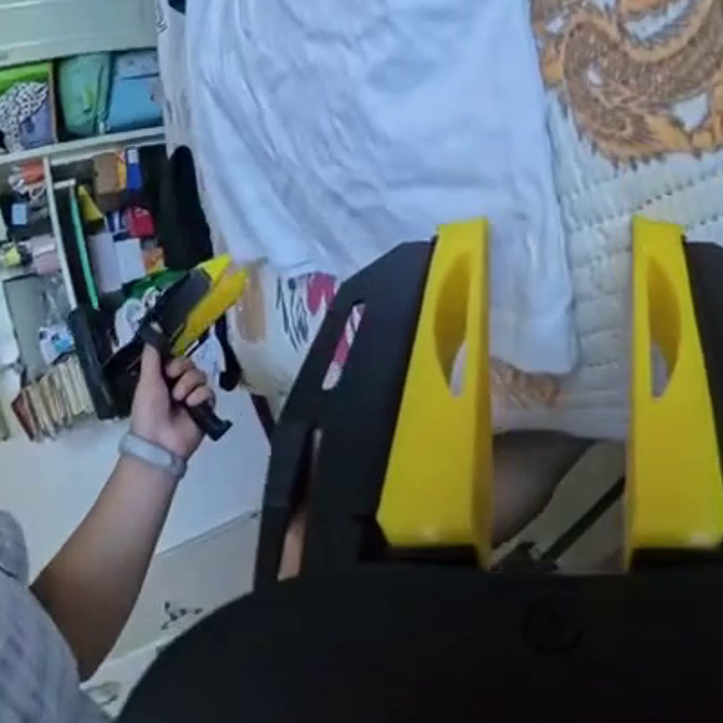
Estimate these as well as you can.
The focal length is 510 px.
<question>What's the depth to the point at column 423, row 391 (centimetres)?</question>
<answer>approximately 8.4 centimetres</answer>
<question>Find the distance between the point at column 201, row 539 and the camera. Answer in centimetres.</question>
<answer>approximately 282.5 centimetres</answer>
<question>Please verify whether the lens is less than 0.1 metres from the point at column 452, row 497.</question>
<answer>yes</answer>
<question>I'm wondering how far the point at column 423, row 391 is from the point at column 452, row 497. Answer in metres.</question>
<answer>approximately 0.019 metres</answer>
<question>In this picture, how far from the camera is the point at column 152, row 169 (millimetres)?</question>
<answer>approximately 2188 millimetres</answer>
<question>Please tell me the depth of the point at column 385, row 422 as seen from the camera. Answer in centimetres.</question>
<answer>approximately 8.2 centimetres</answer>
